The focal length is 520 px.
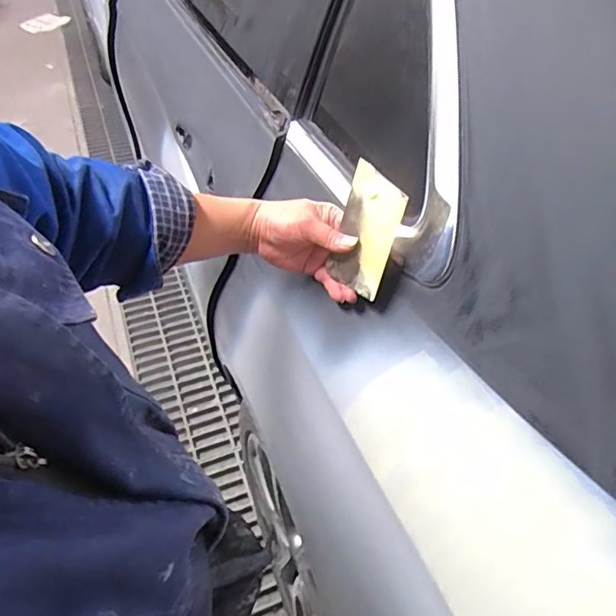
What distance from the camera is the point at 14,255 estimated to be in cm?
25.2

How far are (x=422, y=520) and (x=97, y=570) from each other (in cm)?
31.8

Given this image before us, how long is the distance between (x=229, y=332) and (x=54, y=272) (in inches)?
19.35

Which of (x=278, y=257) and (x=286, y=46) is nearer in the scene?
(x=278, y=257)

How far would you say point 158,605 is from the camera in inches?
9.50

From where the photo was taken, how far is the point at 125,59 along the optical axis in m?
1.26

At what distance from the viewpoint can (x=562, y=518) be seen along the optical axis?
0.38m

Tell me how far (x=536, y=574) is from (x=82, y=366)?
0.36 meters

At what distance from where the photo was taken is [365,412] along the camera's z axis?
1.693ft

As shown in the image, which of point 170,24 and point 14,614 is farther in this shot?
point 170,24

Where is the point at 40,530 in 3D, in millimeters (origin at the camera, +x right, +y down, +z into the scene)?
(-106, 89, 207)

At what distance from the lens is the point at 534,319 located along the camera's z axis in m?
0.41

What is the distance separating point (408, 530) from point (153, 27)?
3.504ft

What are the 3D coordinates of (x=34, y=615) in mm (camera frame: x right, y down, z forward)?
(-90, 102, 172)

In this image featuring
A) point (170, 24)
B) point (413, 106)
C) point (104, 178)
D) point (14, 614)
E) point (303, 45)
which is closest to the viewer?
point (14, 614)

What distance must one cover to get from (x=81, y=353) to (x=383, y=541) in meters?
0.38

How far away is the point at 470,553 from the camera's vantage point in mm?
421

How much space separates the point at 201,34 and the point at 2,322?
823 mm

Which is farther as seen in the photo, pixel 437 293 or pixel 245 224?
pixel 245 224

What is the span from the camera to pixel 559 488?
1.267 ft

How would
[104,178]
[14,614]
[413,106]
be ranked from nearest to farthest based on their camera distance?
[14,614] → [104,178] → [413,106]

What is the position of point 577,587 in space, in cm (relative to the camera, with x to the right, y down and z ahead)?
(19.1, 19.8, 36.9)

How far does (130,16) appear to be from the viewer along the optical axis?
1187 mm
